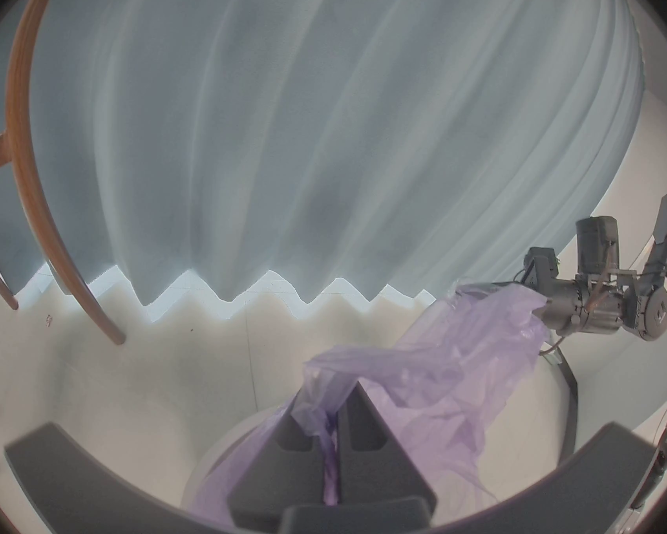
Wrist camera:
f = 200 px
What's the distance from my viewpoint to the spot at [204, 366] in cm? Roughly is fine. Number only.
Answer:
33
How much distance lies between the spot at [204, 366] and the spot at [494, 215], point to point in cm? Roughly is fine. Number only.
Answer:
84
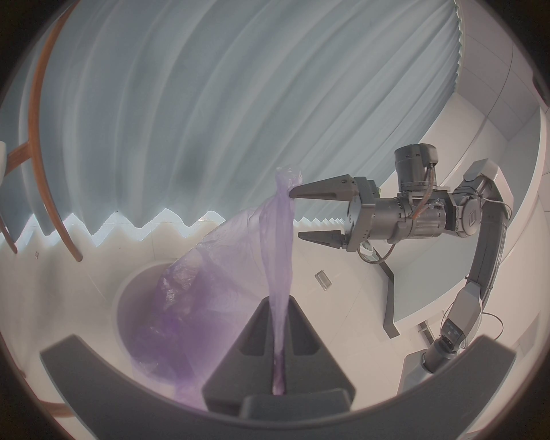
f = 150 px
What's the distance from my viewpoint to the spot at [150, 187] in cm? Roughly is fine. Number only.
Answer:
37
How much distance lies between the spot at [346, 144] and the spot at [326, 316], point to point in cm? Roughly is fine. Number only.
Answer:
90
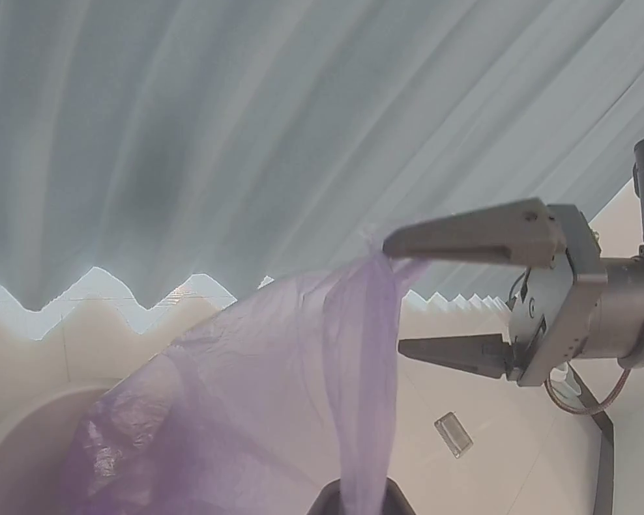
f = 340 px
What's the distance from my viewpoint to the spot at [207, 82] in cm? Roughly is fine. Number only.
Answer:
40
How much distance lies between the spot at [207, 82] and the spot at [61, 466], point to point in cm? Roughly is fine. Number only.
Answer:
46
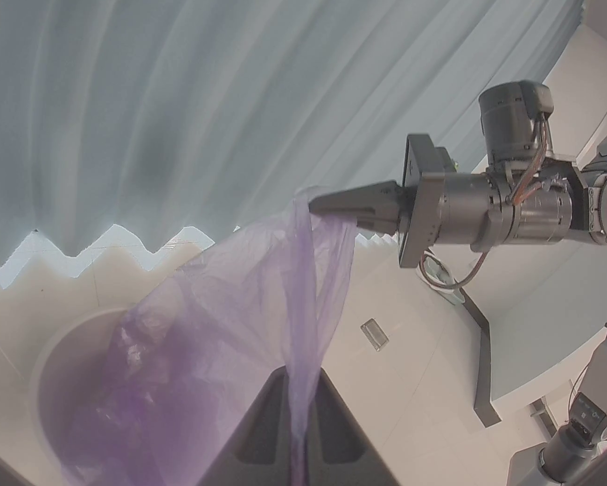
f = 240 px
What's the distance from my viewpoint to the spot at [360, 313] in cm? Roughly is fine. Number only.
Answer:
91
How much distance lies between the spot at [102, 242] and the spot at [221, 63], point to point in cm? Roughly is fine. Number only.
Answer:
50
